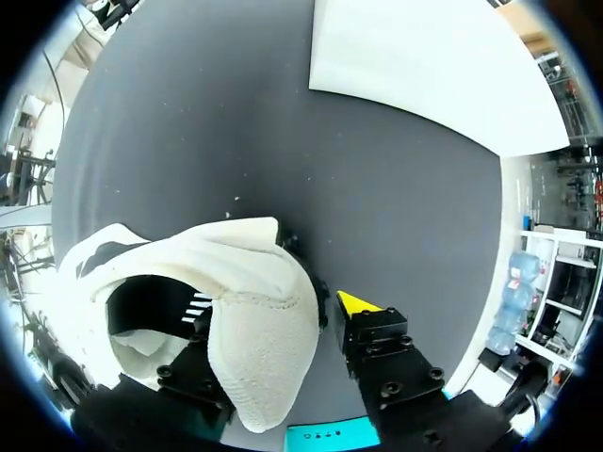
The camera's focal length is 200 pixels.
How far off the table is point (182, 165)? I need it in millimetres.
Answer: 0
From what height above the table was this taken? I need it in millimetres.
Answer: 154
